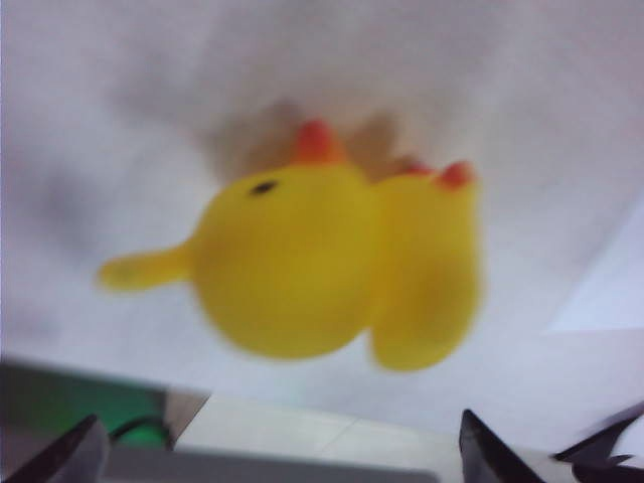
lateral move to align with the yellow rubber duck (inches):
right by 0.2
Up/down to aim the jaws at the yellow rubber duck (camera frame):
up
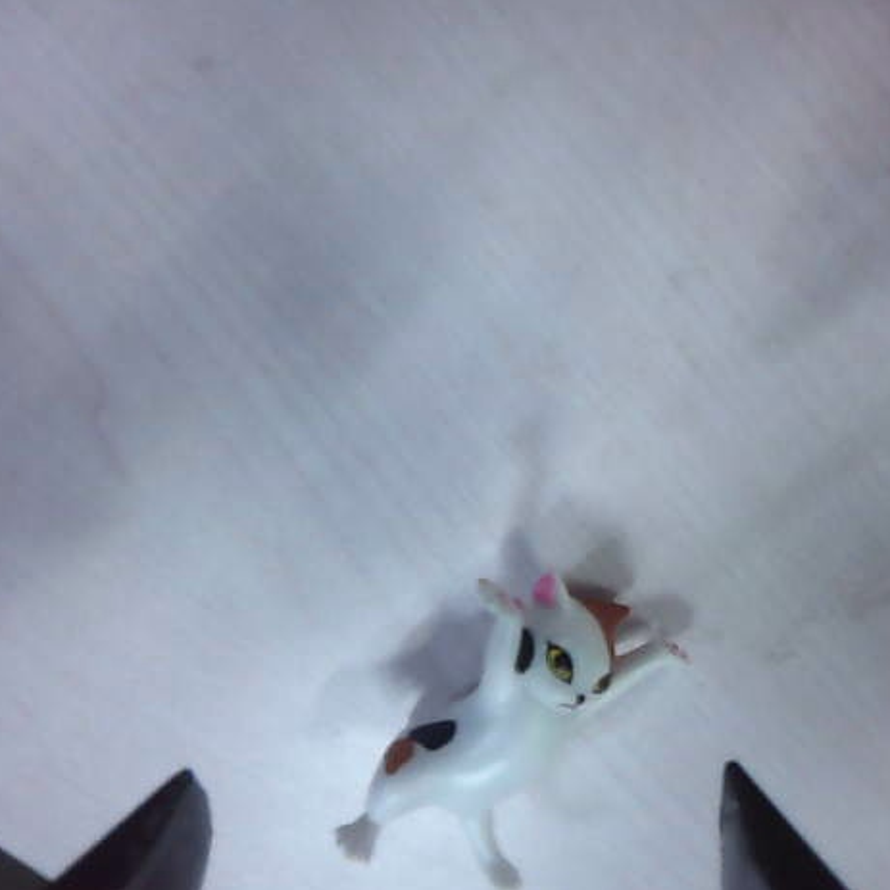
lateral move to align with the small white cat figurine (inches):
right by 0.3
